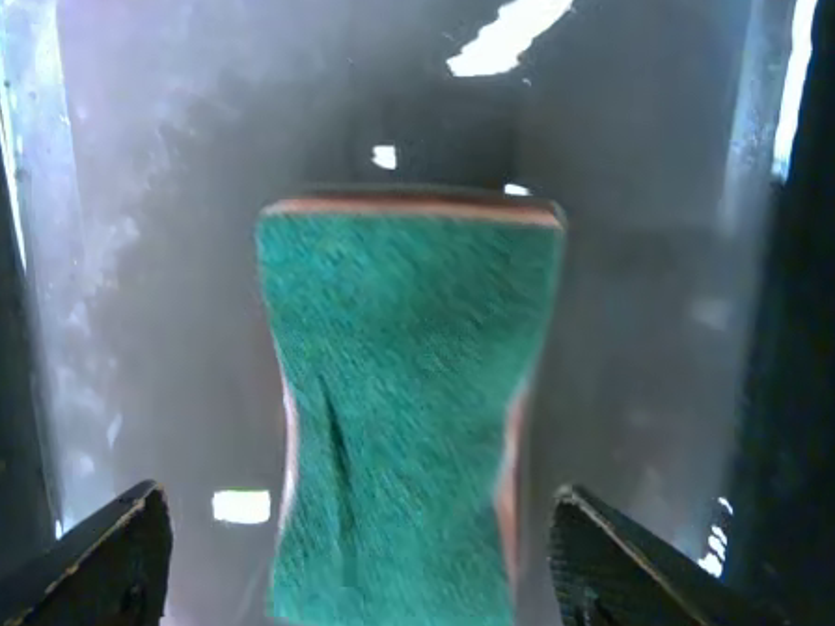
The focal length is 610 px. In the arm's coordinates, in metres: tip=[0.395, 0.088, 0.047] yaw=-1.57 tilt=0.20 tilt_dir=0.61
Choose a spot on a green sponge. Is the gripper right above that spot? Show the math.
Green sponge: at (401, 371)
Going straight down, the gripper lands at: (371, 441)
Error right in the picture ≈ 0.005 m
Error up in the picture ≈ 0.015 m
Picture right, in the arm's axes = (cos(yaw), sin(yaw)) = (cos(-1.57), sin(-1.57)) = (0.001, -1.000)
Picture up, in the arm's axes = (-sin(yaw), cos(yaw)) = (1.000, 0.001)
Move = error right × picture right + error up × picture up = 0.005 × (0.001, -1.000) + 0.015 × (1.000, 0.001) = (0.015, -0.005) m
New position = tip + move = (0.395, 0.088) + (0.015, -0.005) = (0.410, 0.083) m
Distance to move = √(0.015² + (-0.005)²) = 0.016 m
Lined up (within 0.02 m)? 0.016 < 0.02, so yes
